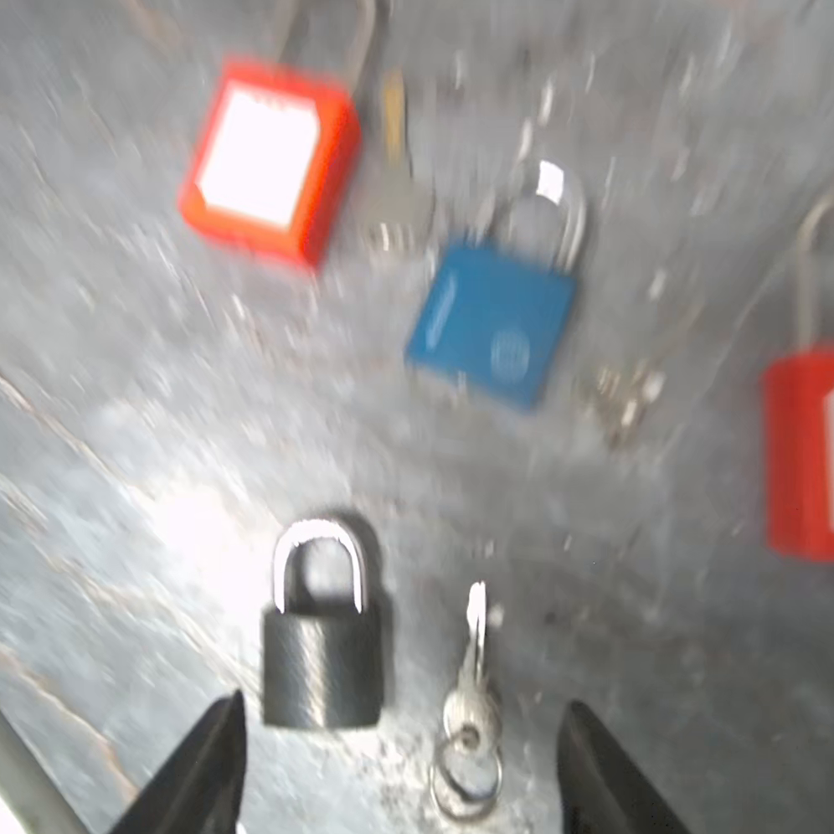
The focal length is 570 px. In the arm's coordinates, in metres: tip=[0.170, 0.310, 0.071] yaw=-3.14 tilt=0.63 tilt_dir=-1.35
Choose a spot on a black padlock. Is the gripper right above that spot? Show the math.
Black padlock: pixel (324, 658)
Where the gripper would land: (430, 631)
Offset right in the image: about -0.027 m
Offset up in the image: about -0.004 m
Image right, in the arm's axes = (cos(yaw), sin(yaw)) = (cos(-3.14), sin(-3.14)) = (-1.000, -0.002)
Image up, in the arm's axes = (-sin(yaw), cos(yaw)) = (0.002, -1.000)
Move = offset right * image right + offset up * image up = -0.027 * (-1.000, -0.002) + (-0.004) * (0.002, -1.000) = (0.027, 0.004) m
Goal = tip + move = (0.170, 0.310) + (0.027, 0.004) = (0.197, 0.314) m
Length of the move = sqrt(0.027^2 + 0.004^2) = 0.027 m
Lined up (within 0.02 m)? 0.027 >= 0.02, so no
